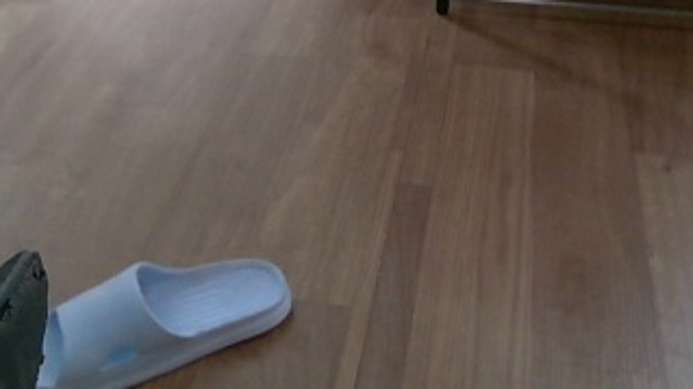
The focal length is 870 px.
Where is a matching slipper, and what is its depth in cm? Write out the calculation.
Position in the image: (144, 324)
Edges: (132, 268), (173, 369)
Span in pixels = √((173 − 132)² + (369 − 268)²) = 109 px
Real span ≈ 9.0 cm
Depth = focal length × real span ÷ span in pixels = 870 × 9.0 ÷ 109 = 71.8 cm
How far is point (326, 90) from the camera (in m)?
1.069
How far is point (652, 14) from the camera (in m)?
1.216
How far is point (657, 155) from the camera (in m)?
0.959
